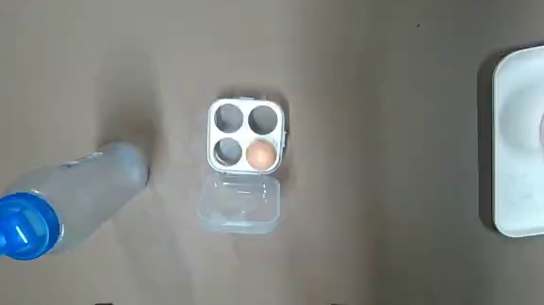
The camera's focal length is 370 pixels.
A gripper closing on the brown egg needs an opening of about 4.0 cm.
Relative to the camera, the brown egg sits at a depth of 49.7 cm.
